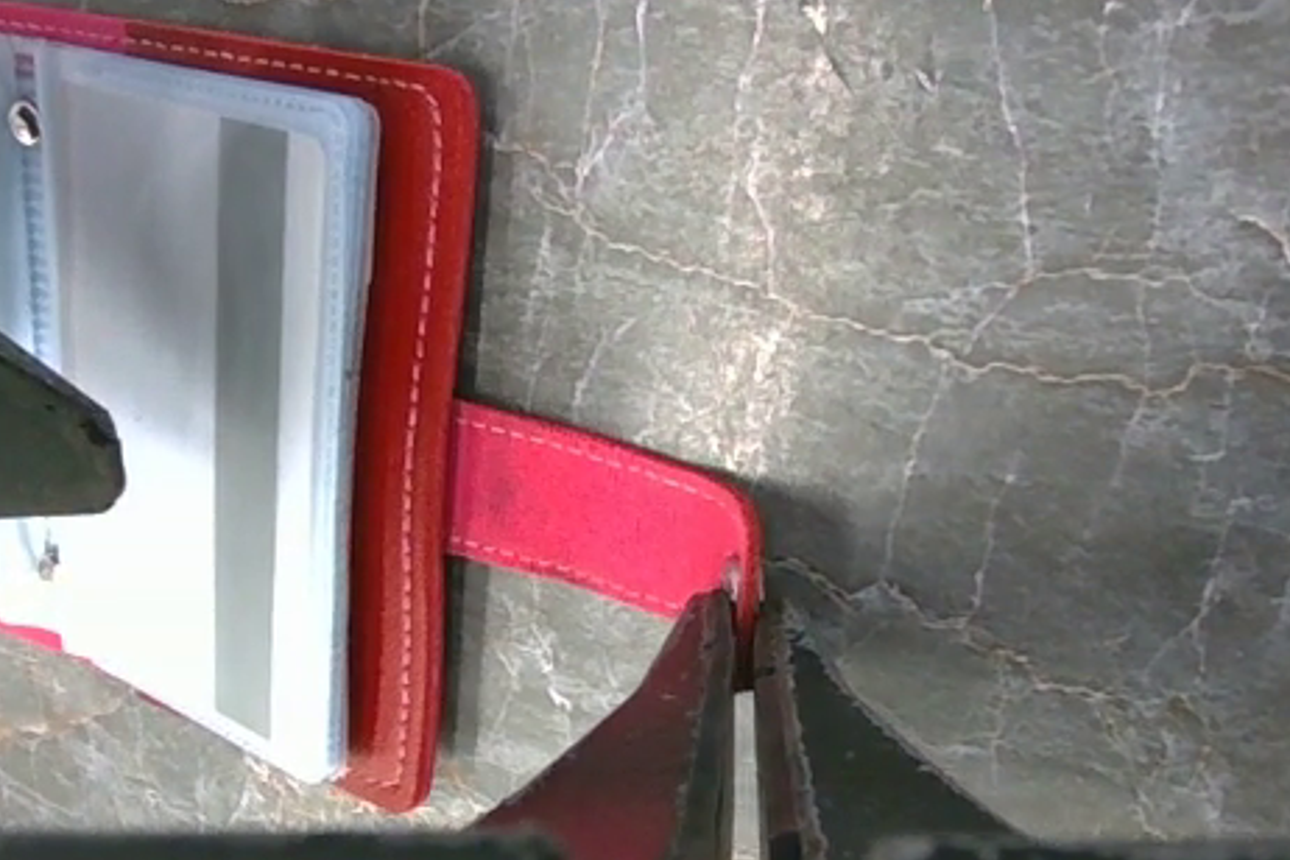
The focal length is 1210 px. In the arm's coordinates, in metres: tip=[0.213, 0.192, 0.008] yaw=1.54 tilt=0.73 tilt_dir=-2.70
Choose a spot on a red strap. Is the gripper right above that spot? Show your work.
Red strap: at (579, 512)
Going straight down, the gripper lands at: (760, 605)
Gap right in the image ≈ -0.024 m
Gap up in the image ≈ 0.010 m
Image right, in the arm's axes = (cos(yaw), sin(yaw)) = (cos(1.54), sin(1.54)) = (0.031, 1.000)
Image up, in the arm's axes = (-sin(yaw), cos(yaw)) = (-1.000, 0.031)
Move = gap right × image right + gap up × image up = -0.024 × (0.031, 1.000) + 0.010 × (-1.000, 0.031) = (-0.011, -0.024) m
Target = tip + move = (0.213, 0.192) + (-0.011, -0.024) = (0.202, 0.168) m
Distance to move = √((-0.011)² + (-0.024)²) = 0.026 m
Lined up (within 0.02 m)? 0.026 ≥ 0.02, so no
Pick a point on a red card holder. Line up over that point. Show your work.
Red card holder: at (498, 490)
Going straight down, the gripper lands at: (760, 605)
Gap right in the image ≈ -0.036 m
Gap up in the image ≈ 0.013 m
Image right, in the arm's axes = (cos(yaw), sin(yaw)) = (cos(1.54), sin(1.54)) = (0.031, 1.000)
Image up, in the arm's axes = (-sin(yaw), cos(yaw)) = (-1.000, 0.031)
Move = gap right × image right + gap up × image up = -0.036 × (0.031, 1.000) + 0.013 × (-1.000, 0.031) = (-0.014, -0.036) m
Target = tip + move = (0.213, 0.192) + (-0.014, -0.036) = (0.199, 0.156) m
Distance to move = √((-0.014)² + (-0.036)²) = 0.039 m
Lined up already (within 0.02 m)? 0.039 ≥ 0.02, so no
